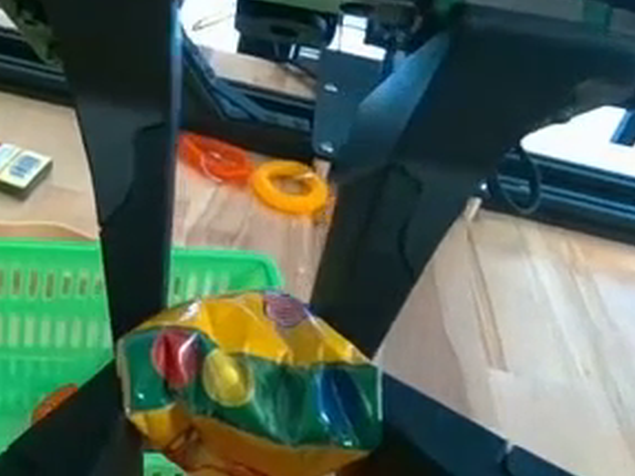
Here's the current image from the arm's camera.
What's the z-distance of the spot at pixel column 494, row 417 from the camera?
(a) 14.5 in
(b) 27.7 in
a
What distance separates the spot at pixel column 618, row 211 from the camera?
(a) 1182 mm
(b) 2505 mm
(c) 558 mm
c
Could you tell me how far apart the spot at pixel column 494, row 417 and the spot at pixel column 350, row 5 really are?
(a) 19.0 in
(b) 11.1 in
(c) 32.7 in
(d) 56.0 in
b
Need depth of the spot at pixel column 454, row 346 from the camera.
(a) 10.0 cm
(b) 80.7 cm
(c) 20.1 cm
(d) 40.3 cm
d
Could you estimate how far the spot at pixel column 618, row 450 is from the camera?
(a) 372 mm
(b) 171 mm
a
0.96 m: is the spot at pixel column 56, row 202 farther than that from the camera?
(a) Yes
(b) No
b
